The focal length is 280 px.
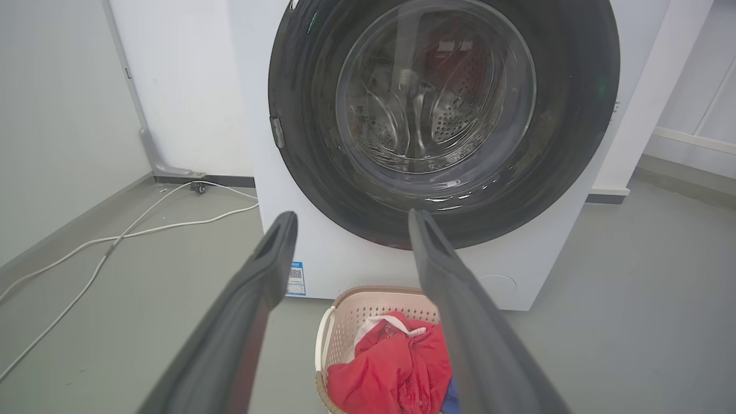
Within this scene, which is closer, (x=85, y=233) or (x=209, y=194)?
(x=85, y=233)

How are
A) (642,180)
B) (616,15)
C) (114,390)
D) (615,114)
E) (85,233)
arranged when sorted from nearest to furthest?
1. (616,15)
2. (615,114)
3. (114,390)
4. (85,233)
5. (642,180)

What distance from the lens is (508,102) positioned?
0.460m

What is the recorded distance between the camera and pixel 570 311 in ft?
2.269

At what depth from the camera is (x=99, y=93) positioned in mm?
883

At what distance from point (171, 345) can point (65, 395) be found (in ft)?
0.637

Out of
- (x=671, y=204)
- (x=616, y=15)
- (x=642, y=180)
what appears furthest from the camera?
(x=642, y=180)

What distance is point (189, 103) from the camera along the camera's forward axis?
1.030m

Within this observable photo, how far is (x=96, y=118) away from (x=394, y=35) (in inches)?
40.87

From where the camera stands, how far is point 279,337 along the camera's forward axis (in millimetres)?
619

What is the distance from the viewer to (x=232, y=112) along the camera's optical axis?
1.041 m

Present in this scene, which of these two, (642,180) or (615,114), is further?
(642,180)

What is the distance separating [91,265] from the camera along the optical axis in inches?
31.06

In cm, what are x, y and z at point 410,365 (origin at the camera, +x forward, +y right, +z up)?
(45.1, 7.4, -27.2)

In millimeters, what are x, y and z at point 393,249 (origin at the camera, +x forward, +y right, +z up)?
(581, 58, -107)

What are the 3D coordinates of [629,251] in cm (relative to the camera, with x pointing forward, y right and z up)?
(89.0, 87.2, -17.8)

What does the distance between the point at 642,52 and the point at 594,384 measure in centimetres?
61.0

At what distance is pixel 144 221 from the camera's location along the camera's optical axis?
3.235 feet

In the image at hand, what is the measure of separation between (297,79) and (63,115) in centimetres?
87.8

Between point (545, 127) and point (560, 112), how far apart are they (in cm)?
2.7

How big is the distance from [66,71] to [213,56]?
0.411m

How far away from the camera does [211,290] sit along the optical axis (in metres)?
0.728
